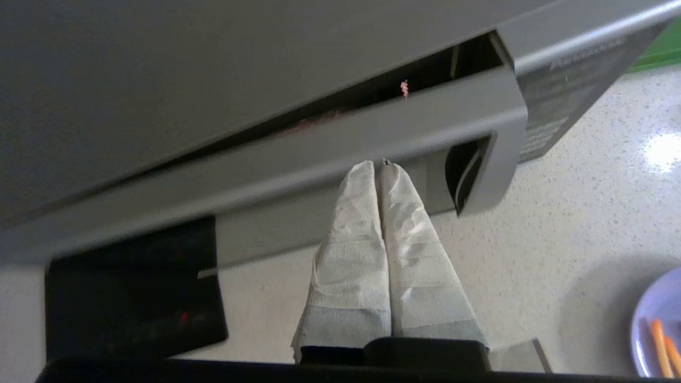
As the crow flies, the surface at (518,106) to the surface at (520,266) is 12.2 inches.
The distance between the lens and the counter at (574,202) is 16.7 inches.
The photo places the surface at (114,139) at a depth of 8.9 inches.
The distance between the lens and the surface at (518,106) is 6.8 inches.
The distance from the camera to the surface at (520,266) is 16.5 inches.
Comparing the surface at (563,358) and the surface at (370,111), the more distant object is the surface at (563,358).
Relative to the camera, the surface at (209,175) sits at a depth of 8.3 inches.
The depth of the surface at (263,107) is 8.1 inches.
